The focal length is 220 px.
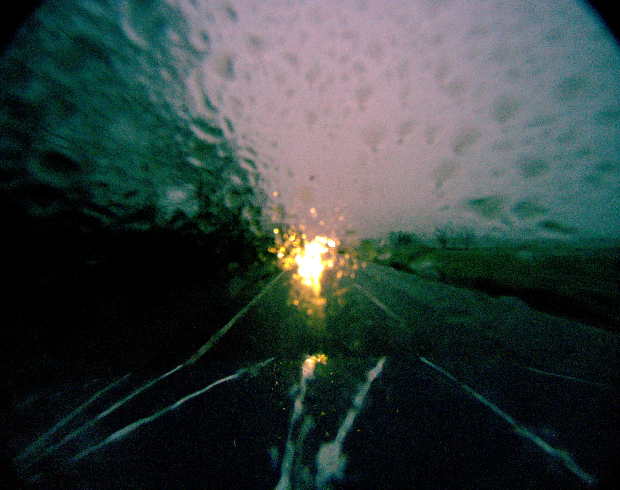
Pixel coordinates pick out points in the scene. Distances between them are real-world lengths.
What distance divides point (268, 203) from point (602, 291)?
93.1ft

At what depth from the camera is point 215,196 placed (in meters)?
23.0

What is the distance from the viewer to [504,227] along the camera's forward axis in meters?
2.21

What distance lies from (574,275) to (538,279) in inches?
232

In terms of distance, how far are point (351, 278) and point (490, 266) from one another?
92.7ft

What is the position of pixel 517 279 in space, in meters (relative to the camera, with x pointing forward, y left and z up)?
(18.01, -17.04, -2.68)

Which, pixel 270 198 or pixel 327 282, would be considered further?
pixel 270 198

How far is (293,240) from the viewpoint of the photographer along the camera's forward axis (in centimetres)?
7795

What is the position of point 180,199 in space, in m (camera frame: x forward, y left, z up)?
(21.12, 12.64, 4.62)

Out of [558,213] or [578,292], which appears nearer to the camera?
[558,213]

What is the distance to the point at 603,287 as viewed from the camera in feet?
49.3

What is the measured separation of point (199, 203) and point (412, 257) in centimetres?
3966

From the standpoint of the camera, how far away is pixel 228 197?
24663 millimetres

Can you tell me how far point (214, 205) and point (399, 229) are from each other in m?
22.6

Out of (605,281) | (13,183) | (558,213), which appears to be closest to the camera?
(558,213)

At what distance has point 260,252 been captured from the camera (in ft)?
85.5

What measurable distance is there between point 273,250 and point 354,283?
1059 inches

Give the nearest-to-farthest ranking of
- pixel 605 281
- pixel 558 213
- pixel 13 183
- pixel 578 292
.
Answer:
pixel 558 213 < pixel 13 183 < pixel 578 292 < pixel 605 281

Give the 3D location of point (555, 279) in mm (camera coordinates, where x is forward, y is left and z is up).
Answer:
(18426, -20647, -2690)

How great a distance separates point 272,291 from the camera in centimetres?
820

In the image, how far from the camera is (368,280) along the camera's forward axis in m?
10.0

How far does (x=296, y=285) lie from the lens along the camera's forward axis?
901 centimetres

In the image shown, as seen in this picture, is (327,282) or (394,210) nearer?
(394,210)
